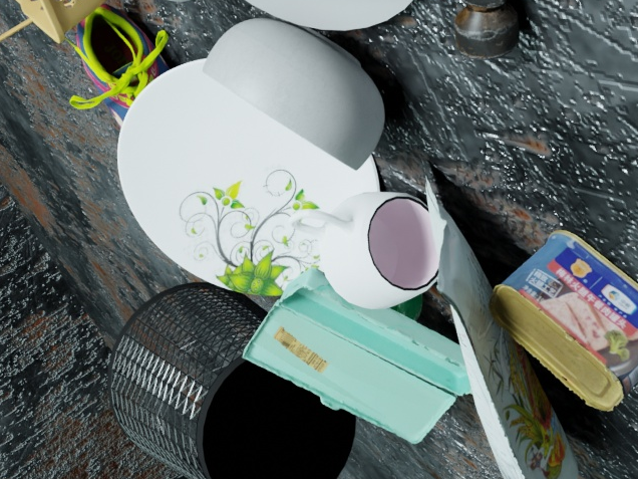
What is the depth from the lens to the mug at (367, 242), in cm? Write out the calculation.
Edges: (294, 225), (434, 225)
Actual span parallel to the image plane: about 10.7 cm
Span in pixels = 434 - 294 = 140 px
Focal length: about 920 px
Distance = focal length * actual span / span in pixels = 920 * 10.7 / 140 = 70.3 cm
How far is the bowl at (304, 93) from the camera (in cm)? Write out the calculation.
Edges: (224, 33), (382, 131)
Actual span parallel to the image plane: about 13.0 cm
Span in pixels = sqrt((382 - 224)^2 + (131 - 33)^2) = 186 px
Distance = focal length * actual span / span in pixels = 920 * 13.0 / 186 = 64.3 cm
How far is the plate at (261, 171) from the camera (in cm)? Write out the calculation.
Edges: (118, 135), (318, 254)
Actual span parallel to the image plane: about 19.7 cm
Span in pixels = sqrt((318 - 118)^2 + (254 - 135)^2) = 233 px
Distance = focal length * actual span / span in pixels = 920 * 19.7 / 233 = 77.8 cm
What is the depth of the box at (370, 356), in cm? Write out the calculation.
Edges: (268, 310), (451, 405)
Actual span parallel to the image plane: about 17.8 cm
Span in pixels = sqrt((451 - 268)^2 + (405 - 310)^2) = 206 px
Distance = focal length * actual span / span in pixels = 920 * 17.8 / 206 = 79.5 cm
